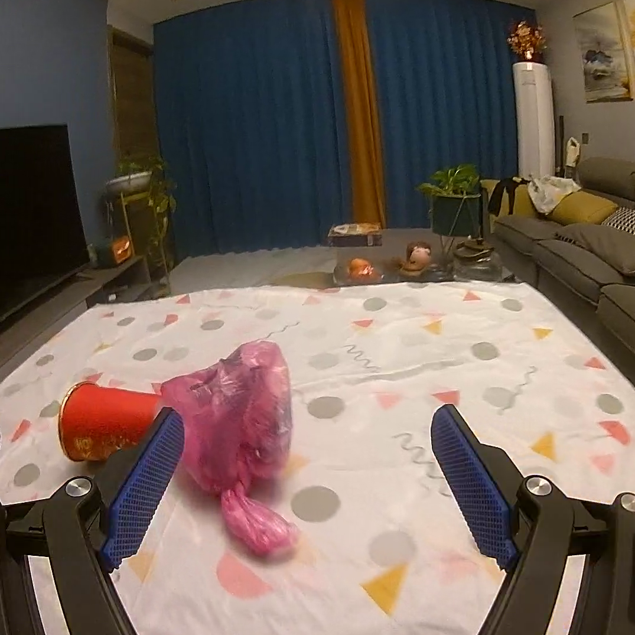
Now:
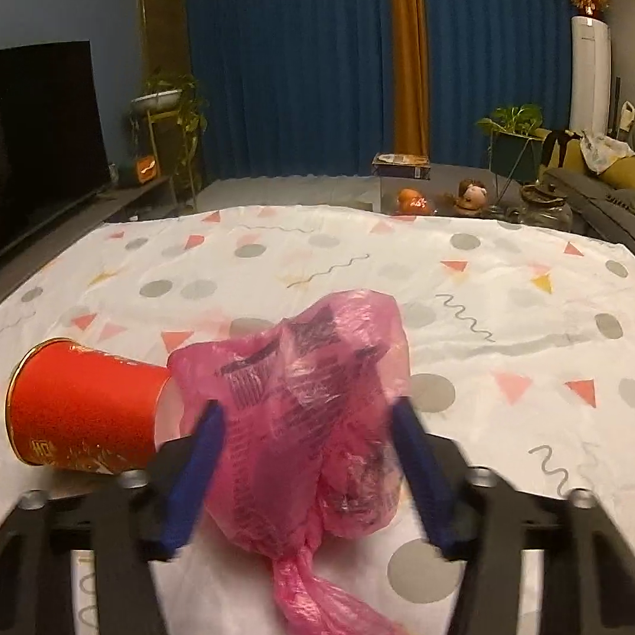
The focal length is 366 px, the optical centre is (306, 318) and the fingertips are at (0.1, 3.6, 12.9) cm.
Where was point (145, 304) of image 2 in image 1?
[137, 365]
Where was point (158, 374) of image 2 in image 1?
[154, 396]
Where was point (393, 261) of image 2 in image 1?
[315, 325]
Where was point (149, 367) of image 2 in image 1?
[148, 394]
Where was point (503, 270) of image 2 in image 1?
[401, 322]
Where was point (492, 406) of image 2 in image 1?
[371, 412]
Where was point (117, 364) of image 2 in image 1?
[129, 393]
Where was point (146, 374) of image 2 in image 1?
[147, 397]
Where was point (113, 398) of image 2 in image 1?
[129, 409]
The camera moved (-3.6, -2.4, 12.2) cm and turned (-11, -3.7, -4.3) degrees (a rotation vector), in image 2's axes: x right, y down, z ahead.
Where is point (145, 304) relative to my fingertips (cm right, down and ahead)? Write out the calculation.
In image 1: (137, 365)
Lens distortion: too large to triangulate
Estimated depth ~ 29.4 cm
Right of the camera ~ -13.9 cm
Down from the camera ~ -1.2 cm
Offset = (right, down, depth) - fingertips = (-13.9, -1.2, 29.4) - (0.1, 3.6, 12.9) = (-14.0, -4.8, 16.5) cm
Would the fingertips close on that exact spot? no
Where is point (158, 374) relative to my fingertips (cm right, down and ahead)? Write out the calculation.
In image 1: (154, 396)
Lens distortion: too large to triangulate
Estimated depth ~ 15.1 cm
Right of the camera ~ -6.5 cm
Down from the camera ~ 2.4 cm
Offset = (right, down, depth) - fingertips = (-6.5, 2.4, 15.1) - (0.1, 3.6, 12.9) = (-6.6, -1.2, 2.2) cm
Would the fingertips close on that exact spot? no
